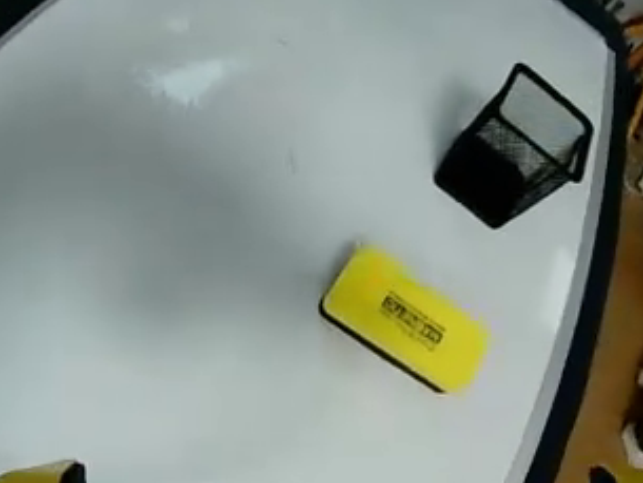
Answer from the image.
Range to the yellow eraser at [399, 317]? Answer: Close to 27.7 cm.
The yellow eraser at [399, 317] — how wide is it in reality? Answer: Around 5.4 cm, I'd say.
